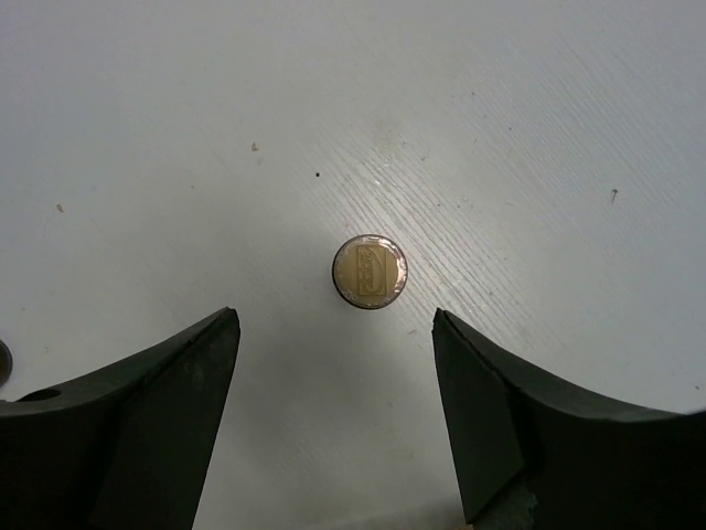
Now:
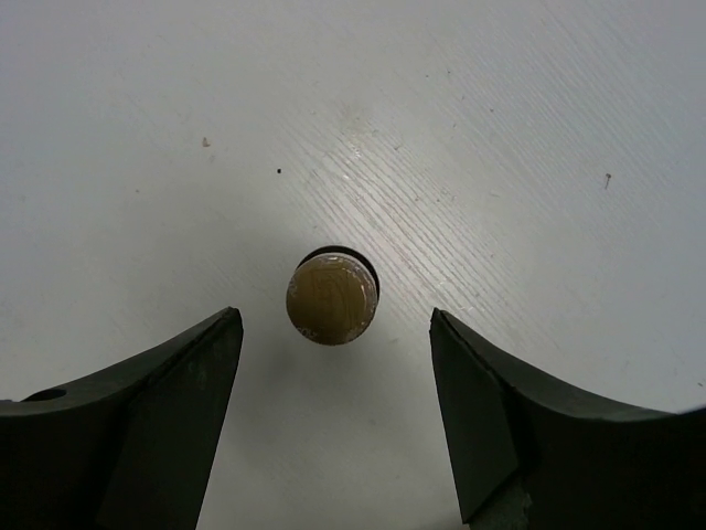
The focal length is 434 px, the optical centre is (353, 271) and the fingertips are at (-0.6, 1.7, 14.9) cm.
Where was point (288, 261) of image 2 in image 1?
[322, 255]
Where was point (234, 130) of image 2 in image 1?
[280, 137]
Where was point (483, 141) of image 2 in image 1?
[501, 156]
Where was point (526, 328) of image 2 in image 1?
[535, 326]
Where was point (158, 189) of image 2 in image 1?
[210, 186]
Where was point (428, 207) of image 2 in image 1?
[449, 211]
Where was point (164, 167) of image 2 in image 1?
[217, 167]
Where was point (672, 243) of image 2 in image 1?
[673, 255]
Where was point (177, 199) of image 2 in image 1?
[226, 196]
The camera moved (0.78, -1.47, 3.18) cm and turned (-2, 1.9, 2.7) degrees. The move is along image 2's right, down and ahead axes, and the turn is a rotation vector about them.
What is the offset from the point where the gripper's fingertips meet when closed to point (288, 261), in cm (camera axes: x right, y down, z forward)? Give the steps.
Match in image 1: (322, 255)
Lens distortion: small
With the camera's turn undone = (322, 255) rotated by (2, -1.9, -2.7) degrees = (306, 242)
Shift in y = 242 - 261 = -19 px
Pixels from centre = 242 - 271 = -29 px
Depth = (focal length × move down - pixels from centre × move ahead) / shift = (434 × (-1.47) - (-29) × 3.18) / (-19) = (-637.98 - (-92.22)) / (-19) = -545.76 / (-19) = 28.7 cm
Right of the camera = (x - centre x) × depth / focal length = (288 - 353) × 28.7 / 434 = -4.3 cm
Down from the camera = (y - centre y) × depth / focal length = (261 - 271) × 28.7 / 434 = -0.7 cm
From the fingertips = (right, down, depth) - fingertips = (-4.3, -0.7, 28.7) - (-0.6, 1.7, 14.9) = (-3.7, -2.4, 13.8) cm
Between the fingers? no
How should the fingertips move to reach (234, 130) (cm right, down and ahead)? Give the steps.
Match in image 1: (280, 137)
Lens distortion: small
With the camera's turn undone = (280, 137) rotated by (2, -1.9, -2.7) degrees = (257, 123)
Shift in x = 257 - 234 = 23 px
Pixels from centre = 257 - 353 = -96 px
Depth = (focal length × move right - pixels from centre × move ahead) / shift = (434 × 0.78 - (-96) × 3.18) / 23 = (338.52 - (-305.28)) / 23 = 643.8 / 23 = 28.0 cm
Right of the camera = (x - centre x) × depth / focal length = (234 - 353) × 28.0 / 434 = -7.7 cm
Down from the camera = (y - centre y) × depth / focal length = (130 - 271) × 28.0 / 434 = -9.1 cm
From the fingertips = (right, down, depth) - fingertips = (-7.7, -9.1, 28.0) - (-0.6, 1.7, 14.9) = (-7.1, -10.8, 13.1) cm
Between the fingers? no
